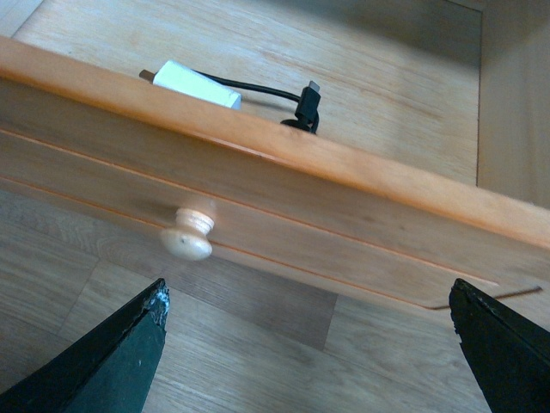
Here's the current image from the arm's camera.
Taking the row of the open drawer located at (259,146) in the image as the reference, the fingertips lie below it.
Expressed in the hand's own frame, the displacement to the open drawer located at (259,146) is 13 mm to the left, 36 mm up and 19 mm forward.
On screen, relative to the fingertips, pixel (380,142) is higher.
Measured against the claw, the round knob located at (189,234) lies left.
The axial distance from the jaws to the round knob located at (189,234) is 48 mm.
